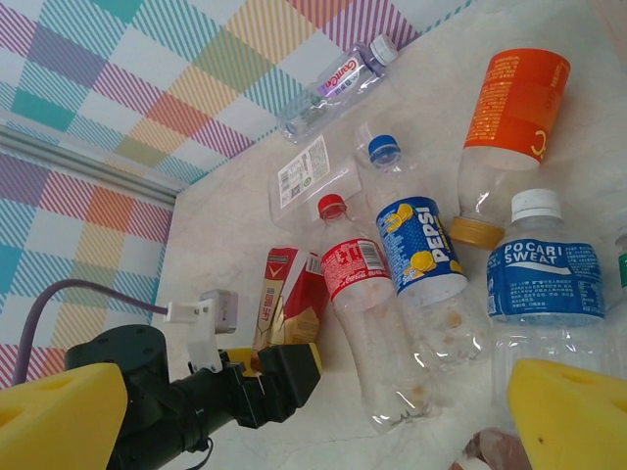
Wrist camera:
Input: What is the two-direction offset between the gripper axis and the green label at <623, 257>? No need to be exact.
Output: right 18cm, then down 4cm
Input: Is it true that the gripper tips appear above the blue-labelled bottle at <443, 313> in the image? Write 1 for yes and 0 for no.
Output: 0
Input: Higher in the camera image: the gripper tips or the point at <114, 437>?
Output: the gripper tips
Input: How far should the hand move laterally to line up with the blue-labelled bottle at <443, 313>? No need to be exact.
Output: right 11cm
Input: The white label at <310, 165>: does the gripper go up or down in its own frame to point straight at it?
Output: down
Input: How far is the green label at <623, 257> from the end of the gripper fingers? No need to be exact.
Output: approximately 22cm
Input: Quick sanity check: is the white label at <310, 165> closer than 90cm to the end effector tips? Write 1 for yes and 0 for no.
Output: 1
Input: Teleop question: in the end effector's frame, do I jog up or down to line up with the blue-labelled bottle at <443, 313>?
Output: down
